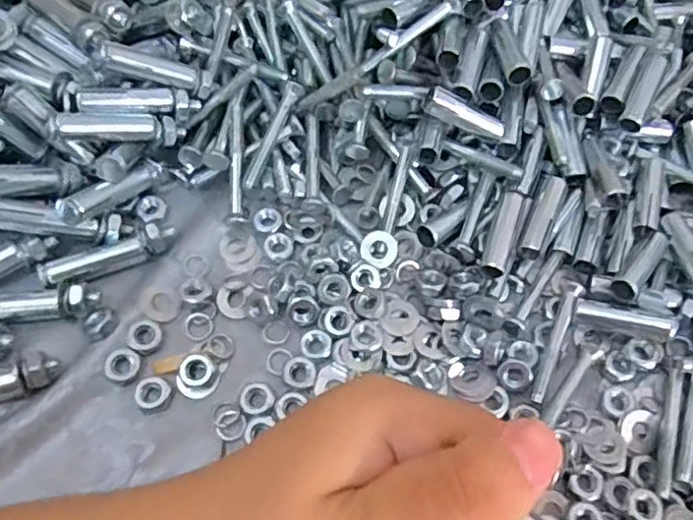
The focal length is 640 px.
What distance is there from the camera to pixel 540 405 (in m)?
0.248

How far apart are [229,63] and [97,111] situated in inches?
2.65

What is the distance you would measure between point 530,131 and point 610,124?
0.040 m

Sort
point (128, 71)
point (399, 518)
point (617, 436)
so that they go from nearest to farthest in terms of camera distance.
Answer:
point (399, 518) → point (617, 436) → point (128, 71)

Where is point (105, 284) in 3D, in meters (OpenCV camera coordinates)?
(-0.102, 0.010, 0.278)

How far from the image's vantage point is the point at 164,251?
28.2cm

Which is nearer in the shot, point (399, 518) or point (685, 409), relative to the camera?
point (399, 518)

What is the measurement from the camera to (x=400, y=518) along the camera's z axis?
13.9 cm

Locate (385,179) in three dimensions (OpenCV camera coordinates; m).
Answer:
(0.019, -0.038, 0.301)

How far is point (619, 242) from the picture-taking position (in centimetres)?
28.2

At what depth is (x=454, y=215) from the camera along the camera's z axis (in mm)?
283

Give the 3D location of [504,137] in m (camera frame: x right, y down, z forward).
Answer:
(0.074, -0.057, 0.291)

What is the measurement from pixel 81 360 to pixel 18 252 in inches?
2.11

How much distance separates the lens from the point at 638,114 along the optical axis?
0.932 ft

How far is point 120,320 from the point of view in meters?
0.263

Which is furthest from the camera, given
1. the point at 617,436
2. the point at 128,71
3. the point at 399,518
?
the point at 128,71

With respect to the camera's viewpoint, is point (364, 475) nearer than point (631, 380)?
Yes

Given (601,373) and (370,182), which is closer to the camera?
(601,373)

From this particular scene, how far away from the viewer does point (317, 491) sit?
0.149 meters

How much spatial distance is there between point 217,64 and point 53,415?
0.560 feet

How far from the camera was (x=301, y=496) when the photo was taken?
149mm

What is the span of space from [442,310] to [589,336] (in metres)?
0.067

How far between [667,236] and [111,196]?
0.807 ft
